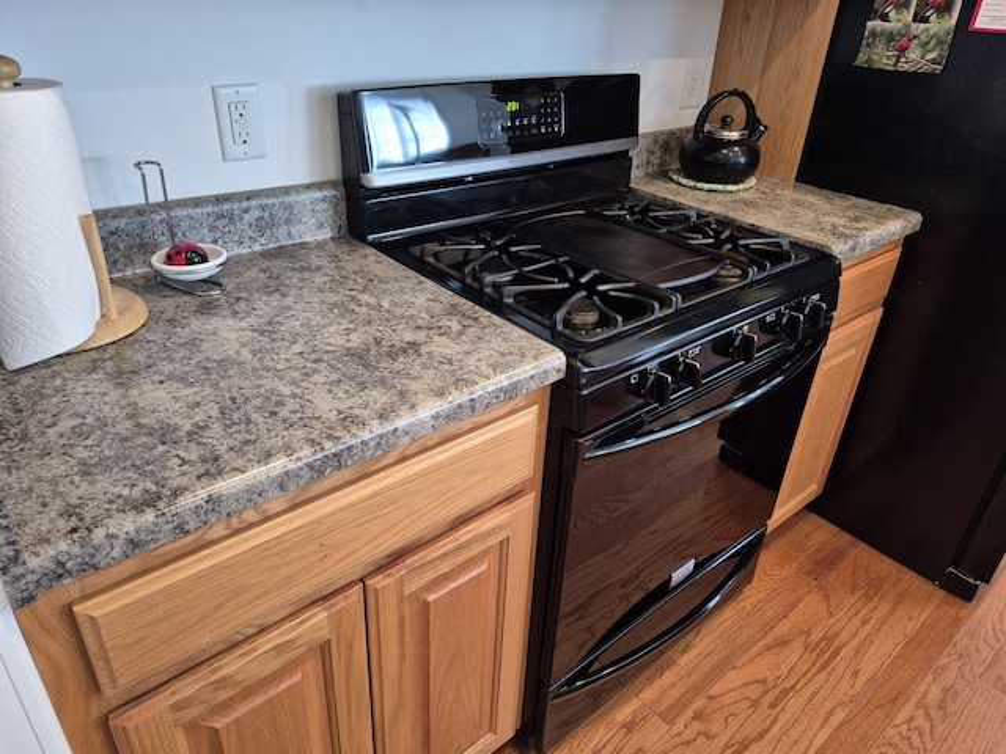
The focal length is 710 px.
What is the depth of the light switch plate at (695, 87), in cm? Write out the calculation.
Edge pixels: (697, 57), (690, 109)
Actual span ≈ 13.6 cm
Span in the image = √((697 − 690)² + (109 − 57)²) = 52 px
Distance from the camera = focal length × actual span / span in the image = 710 × 13.6 / 52 = 185.7 cm
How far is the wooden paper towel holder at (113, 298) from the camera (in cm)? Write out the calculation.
Edge pixels: (93, 213), (83, 351)
Actual span ≈ 17.9 cm
Span in the image = √((93 − 83)² + (351 − 213)²) = 138 px
Distance from the camera = focal length × actual span / span in the image = 710 × 17.9 / 138 = 92.1 cm
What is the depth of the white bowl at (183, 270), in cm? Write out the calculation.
Edge pixels: (149, 262), (226, 262)
Actual span ≈ 11.2 cm
Span in the image = 226 − 149 = 77 px
Distance from the camera = focal length × actual span / span in the image = 710 × 11.2 / 77 = 103.3 cm
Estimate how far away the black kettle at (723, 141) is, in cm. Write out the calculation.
Edge pixels: (726, 89), (726, 185)
Actual span ≈ 22.3 cm
Span in the image = 185 − 89 = 96 px
Distance from the camera = focal length × actual span / span in the image = 710 × 22.3 / 96 = 164.9 cm
